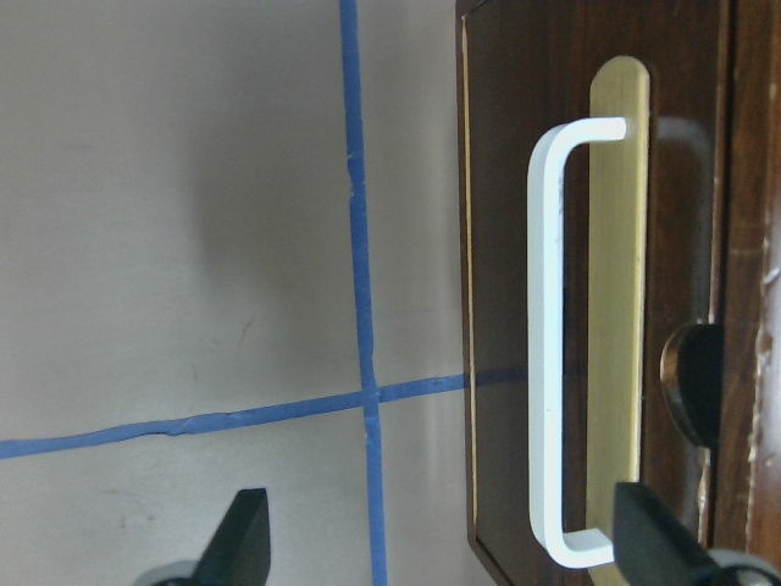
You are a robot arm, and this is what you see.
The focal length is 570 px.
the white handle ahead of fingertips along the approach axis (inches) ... 2.0
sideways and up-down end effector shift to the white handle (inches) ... right: 2.4 and down: 1.8
